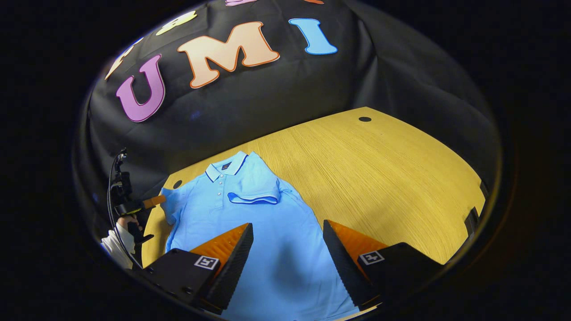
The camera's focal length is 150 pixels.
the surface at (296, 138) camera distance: 0.502 m.
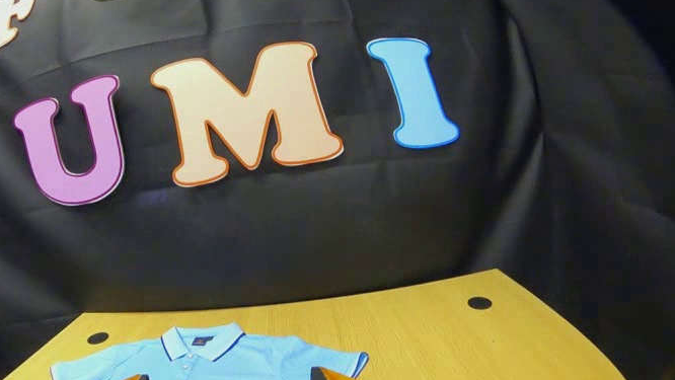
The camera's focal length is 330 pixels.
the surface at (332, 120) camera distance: 0.666 m.
